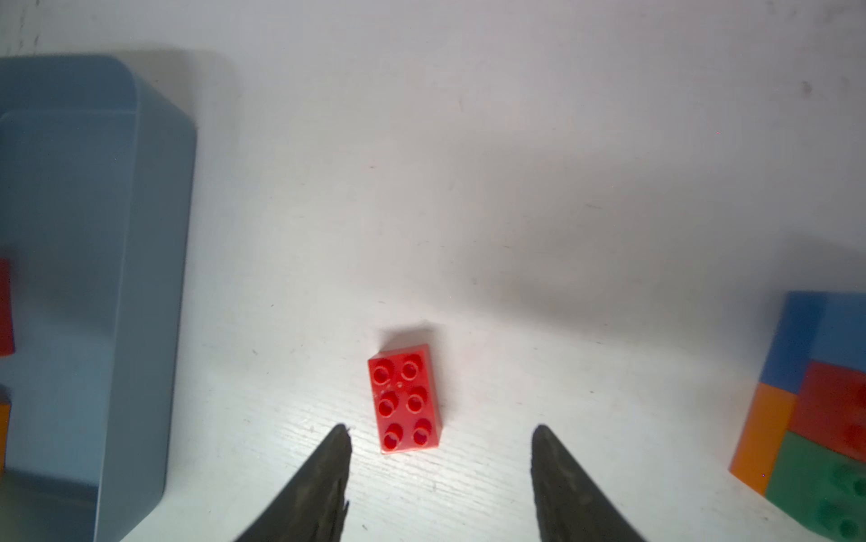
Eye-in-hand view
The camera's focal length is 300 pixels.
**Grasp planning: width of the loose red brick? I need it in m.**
0.034

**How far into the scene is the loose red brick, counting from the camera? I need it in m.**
0.163

